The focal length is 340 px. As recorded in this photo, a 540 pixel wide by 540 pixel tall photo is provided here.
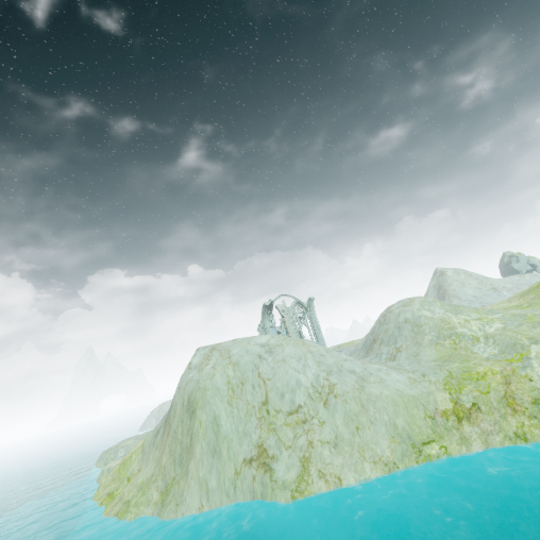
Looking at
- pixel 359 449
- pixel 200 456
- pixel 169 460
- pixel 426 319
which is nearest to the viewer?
pixel 359 449

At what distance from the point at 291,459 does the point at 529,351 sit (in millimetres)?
14575

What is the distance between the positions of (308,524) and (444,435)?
7.95 metres

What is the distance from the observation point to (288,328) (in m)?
50.6

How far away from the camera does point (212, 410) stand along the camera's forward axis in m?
21.7

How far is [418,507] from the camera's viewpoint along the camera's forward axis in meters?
15.4

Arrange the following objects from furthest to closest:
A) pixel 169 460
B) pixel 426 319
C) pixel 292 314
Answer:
pixel 292 314
pixel 426 319
pixel 169 460

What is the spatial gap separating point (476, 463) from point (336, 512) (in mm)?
6765

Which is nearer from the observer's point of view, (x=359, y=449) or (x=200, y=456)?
(x=359, y=449)

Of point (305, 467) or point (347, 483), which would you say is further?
point (305, 467)

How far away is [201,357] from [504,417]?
18.6 meters

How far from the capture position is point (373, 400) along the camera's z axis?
786 inches

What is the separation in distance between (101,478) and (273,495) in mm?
25305

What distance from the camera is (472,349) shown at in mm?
22398

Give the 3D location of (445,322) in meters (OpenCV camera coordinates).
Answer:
(12.60, 3.77, 25.18)

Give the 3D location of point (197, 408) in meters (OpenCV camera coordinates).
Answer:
(-4.66, 8.79, 22.21)

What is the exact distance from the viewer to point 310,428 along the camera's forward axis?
20.1 m

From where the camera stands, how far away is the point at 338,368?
2230cm

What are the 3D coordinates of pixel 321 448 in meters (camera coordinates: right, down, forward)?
(2.74, 9.59, 19.24)

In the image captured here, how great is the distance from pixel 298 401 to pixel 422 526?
837 cm

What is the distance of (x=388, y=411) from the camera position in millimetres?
19413

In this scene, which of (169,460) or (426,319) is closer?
(169,460)

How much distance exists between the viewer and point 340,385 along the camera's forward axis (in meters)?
21.2
